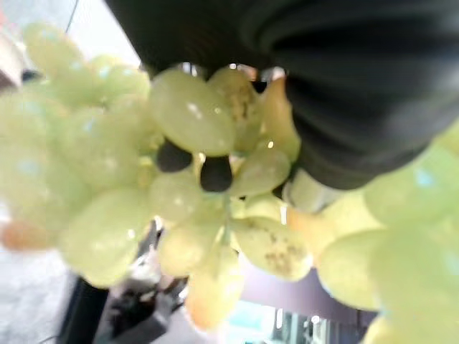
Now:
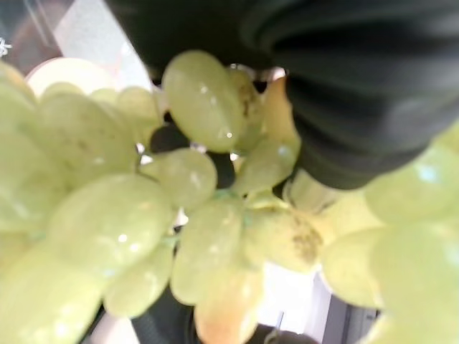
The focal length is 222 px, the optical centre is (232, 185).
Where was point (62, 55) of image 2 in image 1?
out of view
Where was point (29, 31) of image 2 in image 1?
out of view
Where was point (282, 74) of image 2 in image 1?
moved
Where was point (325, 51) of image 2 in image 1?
on the gripper
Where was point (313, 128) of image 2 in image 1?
on the gripper
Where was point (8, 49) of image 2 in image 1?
out of view
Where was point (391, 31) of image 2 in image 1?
on the gripper
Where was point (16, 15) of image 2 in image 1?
out of view
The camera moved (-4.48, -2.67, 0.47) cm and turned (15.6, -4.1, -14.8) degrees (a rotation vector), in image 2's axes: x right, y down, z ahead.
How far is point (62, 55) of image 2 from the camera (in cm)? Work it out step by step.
In image 1: out of view, so can't triangulate
Estimated depth ≈ 39.9 cm
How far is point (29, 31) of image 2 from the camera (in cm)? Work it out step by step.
In image 1: out of view, so can't triangulate
Estimated depth ≈ 34.8 cm
